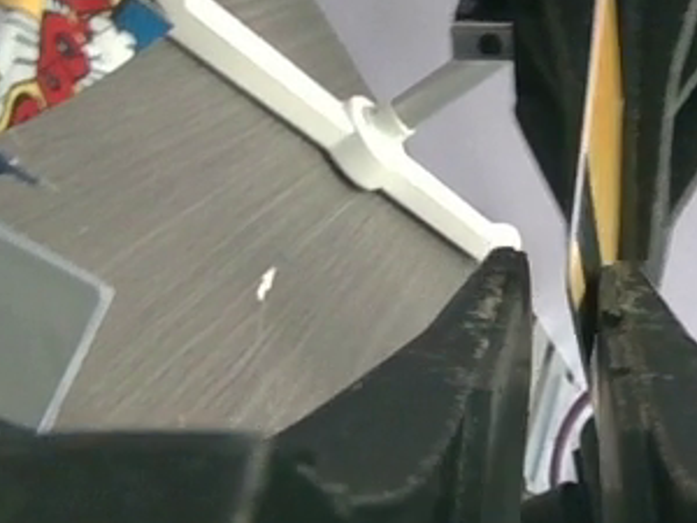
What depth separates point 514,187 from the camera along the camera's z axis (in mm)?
801

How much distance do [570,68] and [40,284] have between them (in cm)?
21.8

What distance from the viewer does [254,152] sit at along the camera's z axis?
22.79 inches

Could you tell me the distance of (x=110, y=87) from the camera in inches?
19.54

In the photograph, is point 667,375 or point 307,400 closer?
point 667,375

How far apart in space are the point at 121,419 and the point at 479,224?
1.349ft

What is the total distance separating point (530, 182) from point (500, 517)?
0.71 meters

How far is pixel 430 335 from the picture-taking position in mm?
110

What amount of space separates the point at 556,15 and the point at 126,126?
340 millimetres

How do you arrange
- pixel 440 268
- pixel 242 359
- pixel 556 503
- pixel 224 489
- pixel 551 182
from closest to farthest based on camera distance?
pixel 224 489 < pixel 551 182 < pixel 242 359 < pixel 556 503 < pixel 440 268

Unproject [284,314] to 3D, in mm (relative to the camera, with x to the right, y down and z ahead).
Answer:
(-29, 26, 530)

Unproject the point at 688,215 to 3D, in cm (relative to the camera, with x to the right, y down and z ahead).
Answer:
(26.6, -3.5, 75.8)

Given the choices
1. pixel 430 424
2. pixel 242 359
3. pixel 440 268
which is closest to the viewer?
pixel 430 424

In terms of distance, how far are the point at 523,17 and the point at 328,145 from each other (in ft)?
1.42

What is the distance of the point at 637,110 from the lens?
0.17 metres

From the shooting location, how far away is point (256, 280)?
52.2 cm

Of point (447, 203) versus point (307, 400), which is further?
point (447, 203)

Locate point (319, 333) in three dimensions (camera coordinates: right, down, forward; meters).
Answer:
(-0.012, 0.036, 0.545)

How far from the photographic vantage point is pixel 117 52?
50.0 cm

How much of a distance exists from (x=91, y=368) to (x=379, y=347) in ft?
0.72

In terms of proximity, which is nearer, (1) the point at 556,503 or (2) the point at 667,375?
(2) the point at 667,375

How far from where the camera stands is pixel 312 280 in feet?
1.86

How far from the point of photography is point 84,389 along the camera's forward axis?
0.40 metres
